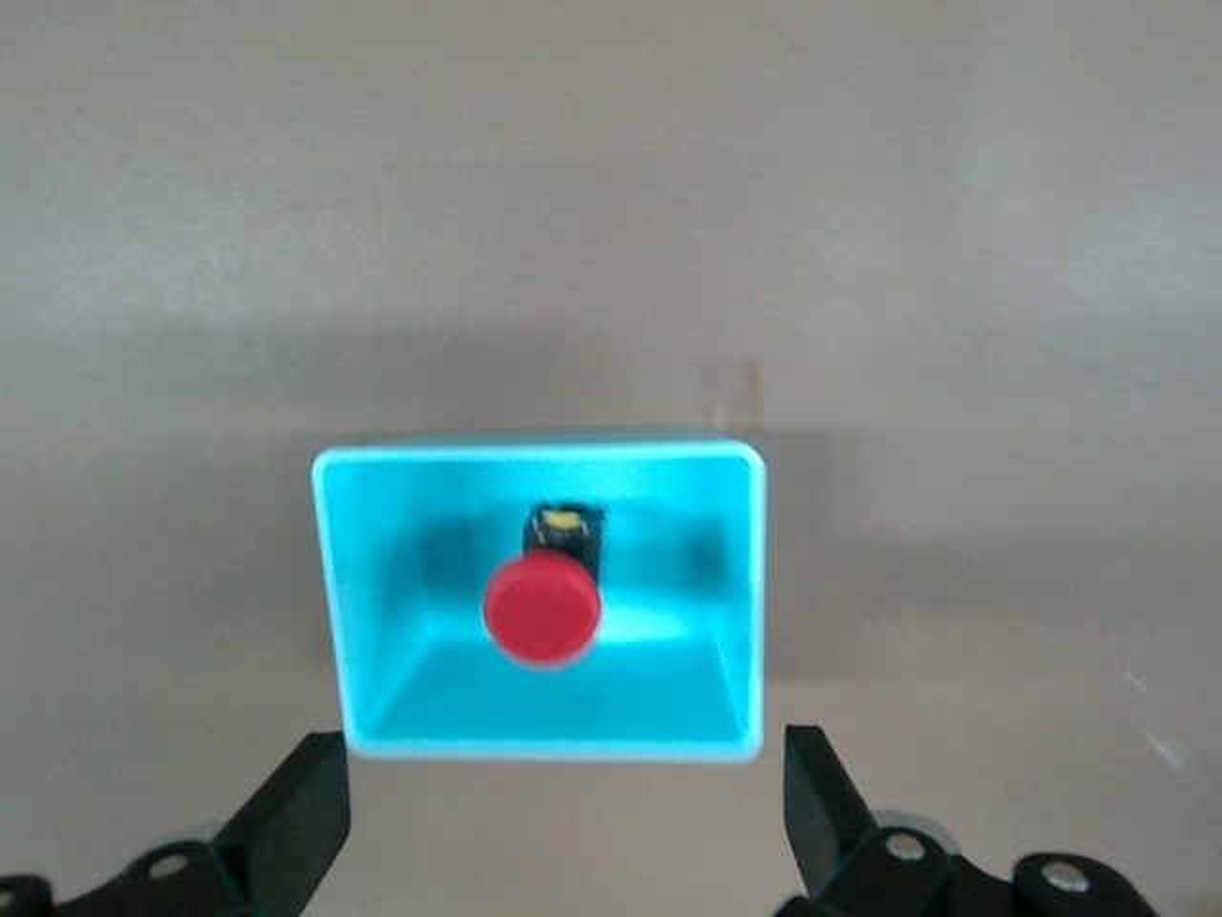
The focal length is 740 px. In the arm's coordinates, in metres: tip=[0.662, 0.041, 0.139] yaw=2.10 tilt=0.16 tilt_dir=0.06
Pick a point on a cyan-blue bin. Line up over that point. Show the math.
Cyan-blue bin: pixel (344, 572)
Going straight down, the gripper lands at: (600, 609)
Gap right in the image ≈ -0.087 m
Gap up in the image ≈ 0.009 m
Image right, in the arm's axes = (cos(yaw), sin(yaw)) = (cos(2.10), sin(2.10)) = (-0.505, 0.863)
Image up, in the arm's axes = (-sin(yaw), cos(yaw)) = (-0.863, -0.505)
Move = gap right × image right + gap up × image up = -0.087 × (-0.505, 0.863) + 0.009 × (-0.863, -0.505) = (0.036, -0.080) m
Goal = tip + move = (0.662, 0.041) + (0.036, -0.080) = (0.698, -0.039) m
Length of the move = √(0.036² + (-0.080)²) = 0.088 m
Lined up before moving (within 0.02 m)? 0.088 ≥ 0.02, so no
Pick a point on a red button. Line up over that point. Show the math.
Red button: pixel (541, 610)
Going straight down, the gripper lands at: (600, 609)
Gap right in the image ≈ -0.019 m
Gap up in the image ≈ 0.001 m
Image right, in the arm's axes = (cos(yaw), sin(yaw)) = (cos(2.10), sin(2.10)) = (-0.505, 0.863)
Image up, in the arm's axes = (-sin(yaw), cos(yaw)) = (-0.863, -0.505)
Move = gap right × image right + gap up × image up = -0.019 × (-0.505, 0.863) + 0.001 × (-0.863, -0.505) = (0.009, -0.017) m
Goal = tip + move = (0.662, 0.041) + (0.009, -0.017) = (0.671, 0.024) m
Length of the move = √(0.009² + (-0.017)²) = 0.019 m
Lined up before moving (within 0.02 m)? 0.019 < 0.02, so yes
